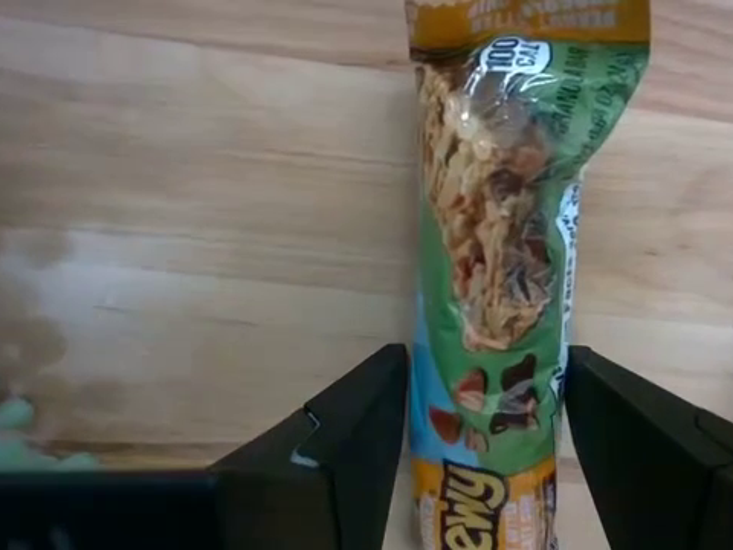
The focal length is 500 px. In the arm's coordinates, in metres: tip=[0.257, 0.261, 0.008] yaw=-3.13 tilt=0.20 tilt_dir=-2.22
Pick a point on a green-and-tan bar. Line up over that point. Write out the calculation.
Green-and-tan bar: at (506, 275)
Where the gripper would land: (485, 366)
Error right in the picture ≈ -0.003 m
Error up in the picture ≈ 0.024 m
Picture right, in the arm's axes = (cos(yaw), sin(yaw)) = (cos(-3.13), sin(-3.13)) = (-1.000, -0.012)
Picture up, in the arm's axes = (-sin(yaw), cos(yaw)) = (0.012, -1.000)
Move = error right × picture right + error up × picture up = -0.003 × (-1.000, -0.012) + 0.024 × (0.012, -1.000) = (0.003, -0.024) m
New position = tip + move = (0.257, 0.261) + (0.003, -0.024) = (0.260, 0.237) m
Distance to move = √(0.003² + (-0.024)²) = 0.024 m
Lined up already (within 0.02 m)? 0.024 ≥ 0.02, so no
